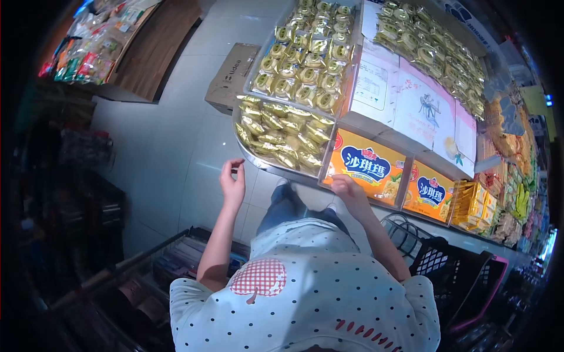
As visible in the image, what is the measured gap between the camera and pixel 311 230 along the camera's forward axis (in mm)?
377

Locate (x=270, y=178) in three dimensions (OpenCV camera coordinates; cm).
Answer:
(-15.5, -4.6, 177.9)

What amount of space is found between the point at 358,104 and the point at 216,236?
0.470m

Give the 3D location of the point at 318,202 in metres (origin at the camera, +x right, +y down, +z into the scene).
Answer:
(0.247, 0.152, 1.397)

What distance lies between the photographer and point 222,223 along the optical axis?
389 millimetres

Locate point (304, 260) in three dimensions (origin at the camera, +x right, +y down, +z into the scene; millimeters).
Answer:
(25, 111, 241)

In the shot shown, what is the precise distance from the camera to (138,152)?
4.172 feet

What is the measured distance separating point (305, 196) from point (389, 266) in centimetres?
108.4

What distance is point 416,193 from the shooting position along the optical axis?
518mm

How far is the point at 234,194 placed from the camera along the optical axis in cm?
39.5

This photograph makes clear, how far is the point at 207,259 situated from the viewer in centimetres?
36.4

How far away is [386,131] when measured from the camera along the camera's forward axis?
445 mm

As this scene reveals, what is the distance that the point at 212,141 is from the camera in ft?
4.594

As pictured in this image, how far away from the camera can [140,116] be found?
1.206m
